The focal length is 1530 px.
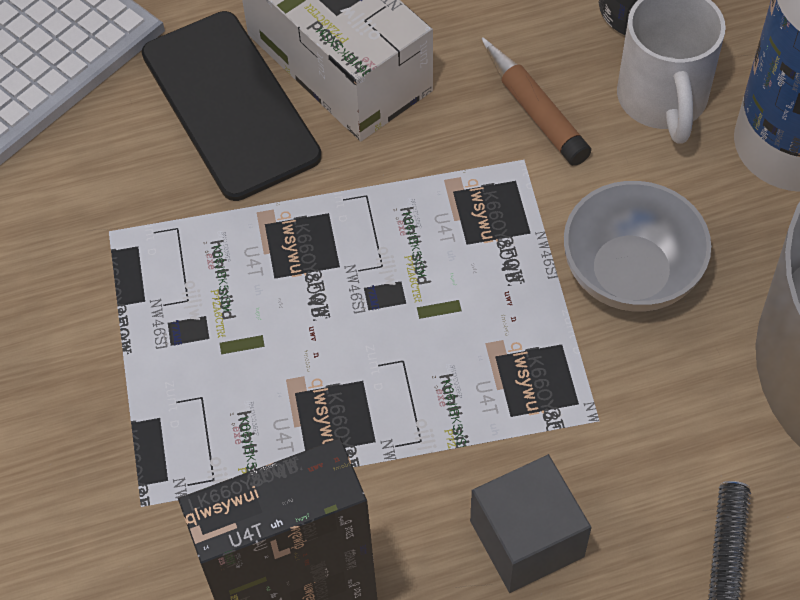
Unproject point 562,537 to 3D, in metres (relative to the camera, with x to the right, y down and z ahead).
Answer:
(0.095, 0.138, 0.888)

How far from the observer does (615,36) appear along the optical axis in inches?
44.92

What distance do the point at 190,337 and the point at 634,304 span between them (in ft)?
0.965

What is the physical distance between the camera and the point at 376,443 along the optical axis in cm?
97.8

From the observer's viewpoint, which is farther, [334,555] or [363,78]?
[363,78]

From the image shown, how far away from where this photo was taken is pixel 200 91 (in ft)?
3.652

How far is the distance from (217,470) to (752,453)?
34.0 cm

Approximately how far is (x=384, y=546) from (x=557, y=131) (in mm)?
326

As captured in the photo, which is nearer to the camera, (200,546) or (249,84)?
(200,546)

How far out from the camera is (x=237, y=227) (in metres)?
1.063

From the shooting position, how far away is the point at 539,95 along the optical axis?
1092mm

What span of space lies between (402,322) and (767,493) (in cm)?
26.1

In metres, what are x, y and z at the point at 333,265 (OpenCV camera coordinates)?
(-0.046, -0.024, 1.045)

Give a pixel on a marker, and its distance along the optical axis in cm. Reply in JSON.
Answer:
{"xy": [540, 107], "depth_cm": 108.7}

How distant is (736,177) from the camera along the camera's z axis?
1.075 meters

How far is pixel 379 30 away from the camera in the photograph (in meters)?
1.057

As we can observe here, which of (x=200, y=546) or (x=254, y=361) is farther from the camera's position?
(x=254, y=361)

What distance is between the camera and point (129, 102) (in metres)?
1.120
